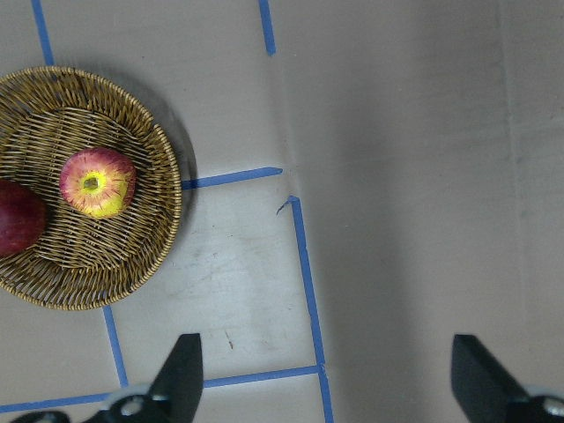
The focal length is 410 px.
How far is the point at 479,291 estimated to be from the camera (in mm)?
468

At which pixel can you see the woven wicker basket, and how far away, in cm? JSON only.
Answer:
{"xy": [133, 282], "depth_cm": 43.8}

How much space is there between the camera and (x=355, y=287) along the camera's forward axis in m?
0.470

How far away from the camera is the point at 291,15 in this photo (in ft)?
1.377

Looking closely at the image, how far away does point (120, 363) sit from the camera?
49.2 cm

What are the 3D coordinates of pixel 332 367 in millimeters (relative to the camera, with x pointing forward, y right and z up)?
(487, 51, -185)

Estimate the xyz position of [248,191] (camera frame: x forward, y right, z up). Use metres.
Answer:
(0.454, -0.046, 0.022)

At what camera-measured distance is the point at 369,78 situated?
0.429m

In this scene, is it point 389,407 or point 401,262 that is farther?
point 389,407

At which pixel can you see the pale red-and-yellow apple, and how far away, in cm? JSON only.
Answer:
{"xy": [98, 183], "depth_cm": 39.2}

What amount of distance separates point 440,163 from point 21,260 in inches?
18.73

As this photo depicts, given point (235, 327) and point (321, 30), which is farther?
point (235, 327)

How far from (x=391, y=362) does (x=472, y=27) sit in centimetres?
37.8

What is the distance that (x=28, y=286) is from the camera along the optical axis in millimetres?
449

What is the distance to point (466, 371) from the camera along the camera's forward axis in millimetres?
127

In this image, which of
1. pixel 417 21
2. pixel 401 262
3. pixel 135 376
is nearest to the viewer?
pixel 417 21

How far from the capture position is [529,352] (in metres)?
0.481

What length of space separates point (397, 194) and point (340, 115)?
10.6 centimetres

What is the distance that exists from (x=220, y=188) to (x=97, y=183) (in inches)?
4.88
